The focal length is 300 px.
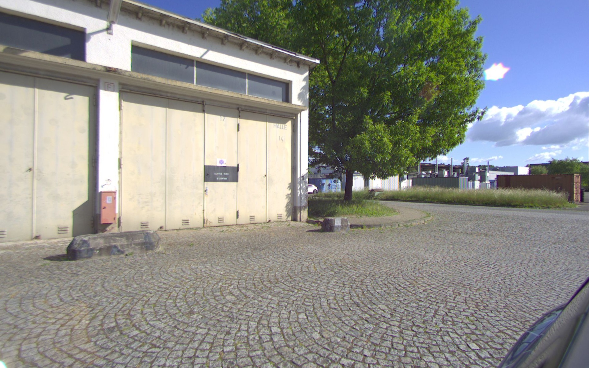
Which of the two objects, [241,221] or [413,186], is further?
[413,186]

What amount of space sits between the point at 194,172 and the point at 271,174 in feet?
8.71

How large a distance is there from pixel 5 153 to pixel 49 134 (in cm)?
86

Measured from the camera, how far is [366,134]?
38.5ft

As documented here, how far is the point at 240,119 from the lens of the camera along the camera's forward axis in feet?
31.9

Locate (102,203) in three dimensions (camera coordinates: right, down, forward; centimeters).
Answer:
(-446, 53, 722)

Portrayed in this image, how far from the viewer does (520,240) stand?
27.0 ft

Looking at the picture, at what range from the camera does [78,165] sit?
23.8 feet

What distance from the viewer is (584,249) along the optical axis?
6.95 meters

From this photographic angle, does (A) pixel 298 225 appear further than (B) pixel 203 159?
Yes

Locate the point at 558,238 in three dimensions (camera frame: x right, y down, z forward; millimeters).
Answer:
(7402, 1550, 8422)

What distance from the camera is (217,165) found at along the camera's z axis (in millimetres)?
9234

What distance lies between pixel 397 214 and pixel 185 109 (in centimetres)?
1007

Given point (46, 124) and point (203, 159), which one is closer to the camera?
point (46, 124)

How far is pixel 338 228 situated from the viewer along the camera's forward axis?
871 cm

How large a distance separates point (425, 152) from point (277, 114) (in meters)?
9.12

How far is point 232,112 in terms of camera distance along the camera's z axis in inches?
374

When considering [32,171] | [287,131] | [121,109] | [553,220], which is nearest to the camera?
[32,171]

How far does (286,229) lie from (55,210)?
5.67 metres

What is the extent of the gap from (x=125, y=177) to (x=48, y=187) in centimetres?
156

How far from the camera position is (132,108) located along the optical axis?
791 centimetres

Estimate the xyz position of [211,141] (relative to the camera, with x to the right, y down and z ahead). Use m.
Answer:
(-2.37, -1.12, 9.14)

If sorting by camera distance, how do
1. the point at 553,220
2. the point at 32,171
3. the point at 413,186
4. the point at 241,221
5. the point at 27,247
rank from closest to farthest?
the point at 27,247
the point at 32,171
the point at 241,221
the point at 553,220
the point at 413,186
